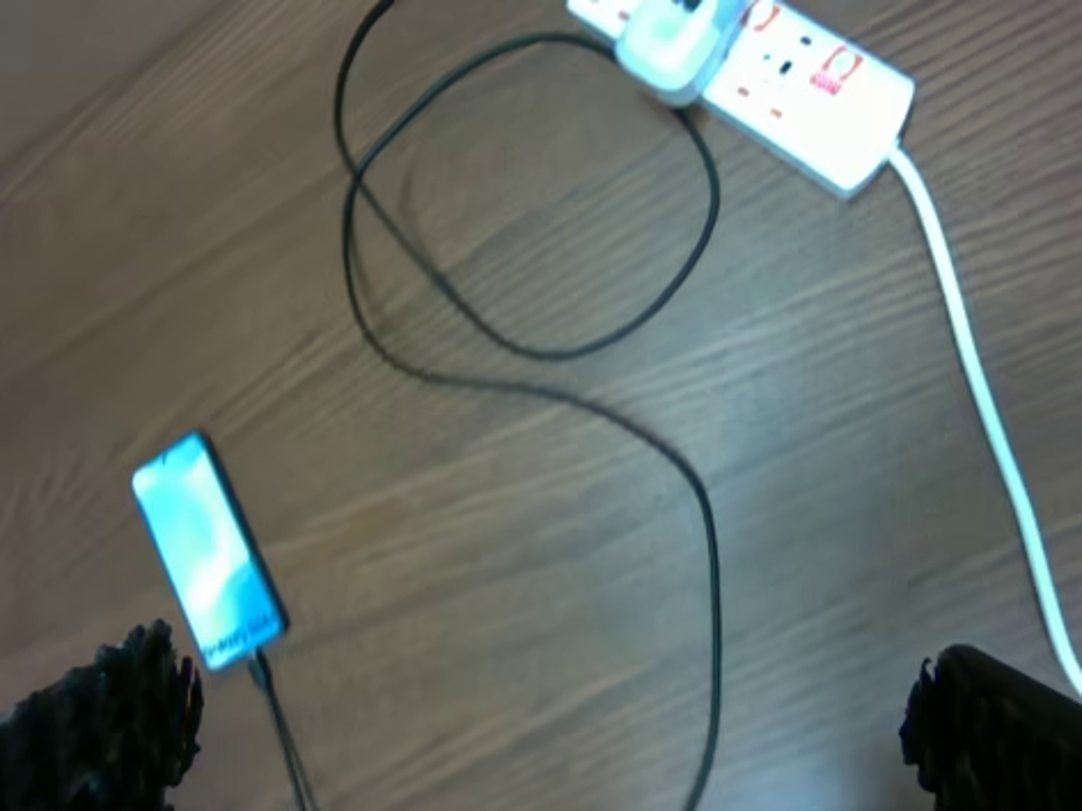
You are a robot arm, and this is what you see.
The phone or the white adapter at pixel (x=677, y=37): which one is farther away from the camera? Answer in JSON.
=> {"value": "phone"}
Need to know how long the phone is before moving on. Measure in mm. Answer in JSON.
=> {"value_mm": 160}
